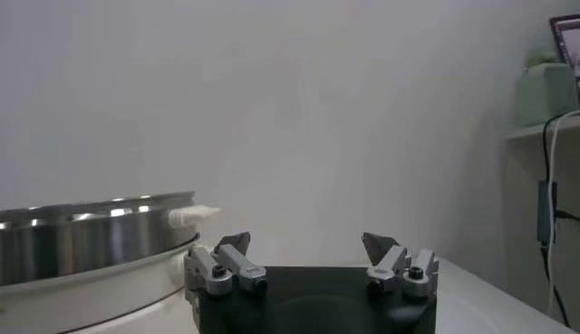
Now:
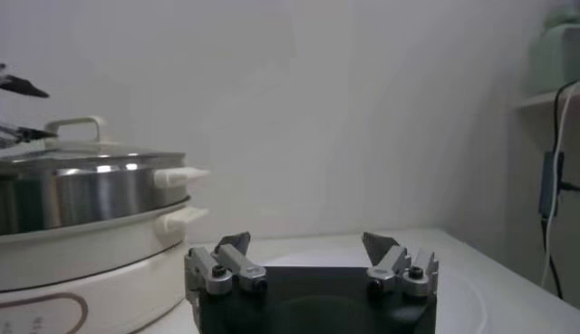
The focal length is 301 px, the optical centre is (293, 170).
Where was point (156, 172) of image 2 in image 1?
[170, 212]
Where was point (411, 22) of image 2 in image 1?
[404, 61]
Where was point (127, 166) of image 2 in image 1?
[139, 208]
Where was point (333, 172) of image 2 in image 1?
[334, 205]
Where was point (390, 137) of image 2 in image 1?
[388, 169]
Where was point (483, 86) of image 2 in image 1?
[474, 119]
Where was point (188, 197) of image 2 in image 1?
[197, 236]
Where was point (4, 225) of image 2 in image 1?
[19, 273]
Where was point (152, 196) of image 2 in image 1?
[164, 237]
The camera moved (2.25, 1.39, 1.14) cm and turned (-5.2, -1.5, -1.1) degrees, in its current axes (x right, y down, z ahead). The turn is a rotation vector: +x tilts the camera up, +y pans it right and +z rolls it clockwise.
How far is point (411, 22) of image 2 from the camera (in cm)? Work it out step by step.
Match in image 1: (404, 61)
Lens distortion: small
With the camera's turn undone = (404, 61) rotated by (5.2, 1.5, 1.1) degrees = (420, 30)
Parallax in x = 420 − 411 = 9 px, too small to triangulate
Depth ≈ 68.1 cm
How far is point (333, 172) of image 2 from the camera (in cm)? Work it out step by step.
Match in image 1: (334, 205)
Lens distortion: small
With the camera's turn undone = (334, 205) rotated by (5.2, 1.5, 1.1) degrees = (341, 178)
Parallax in x = 341 − 333 = 8 px, too small to triangulate
Depth ≈ 72.7 cm
